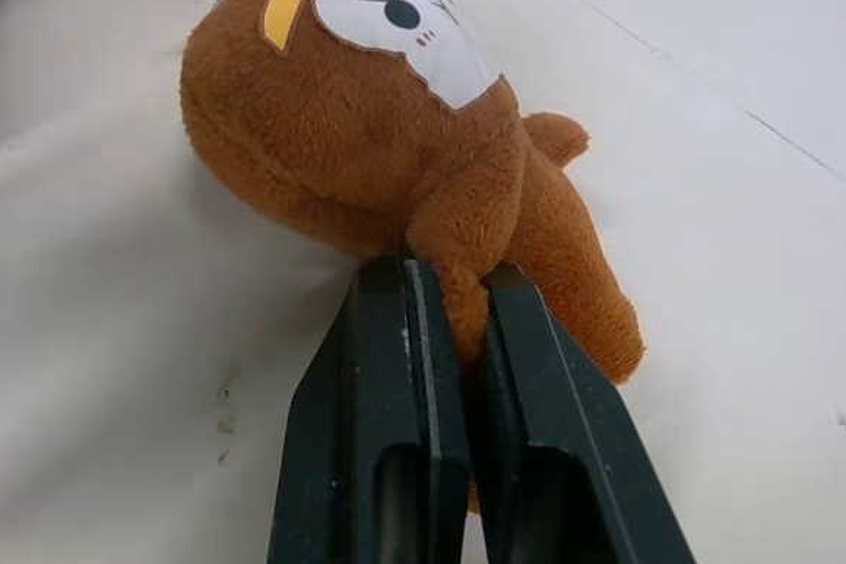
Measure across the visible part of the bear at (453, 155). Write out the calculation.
Actual size ≈ 4.1 cm
Edge pixels: (359, 259), (513, 91)
Size in the image = √((513 - 359)² + (259 - 91)²) = 228 px
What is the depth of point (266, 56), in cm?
9.4
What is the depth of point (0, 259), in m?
0.099
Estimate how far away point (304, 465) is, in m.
0.061
